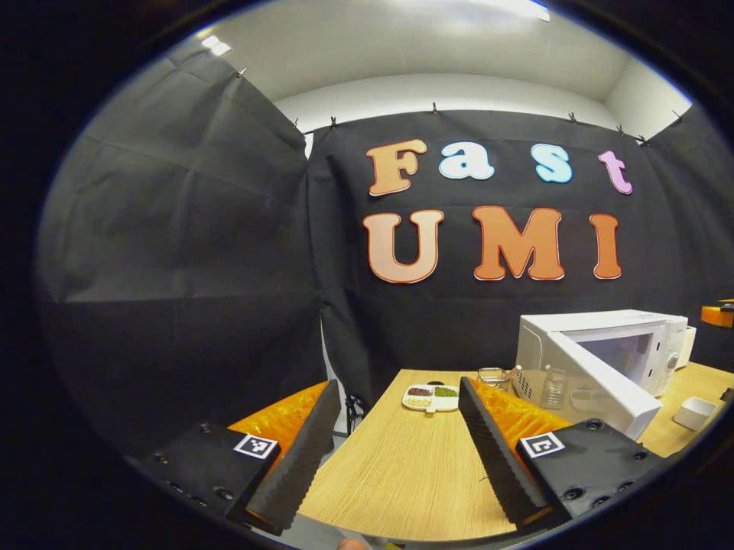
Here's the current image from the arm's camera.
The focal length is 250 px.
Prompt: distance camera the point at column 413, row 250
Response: 91.9 centimetres

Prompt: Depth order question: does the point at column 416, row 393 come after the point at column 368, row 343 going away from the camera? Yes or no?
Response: No

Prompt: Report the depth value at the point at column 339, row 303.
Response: 106.7 centimetres

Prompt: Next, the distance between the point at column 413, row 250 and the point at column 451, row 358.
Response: 50.5 centimetres

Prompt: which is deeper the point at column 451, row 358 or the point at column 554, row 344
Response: The point at column 451, row 358

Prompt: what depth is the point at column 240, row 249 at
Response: 68.7 centimetres

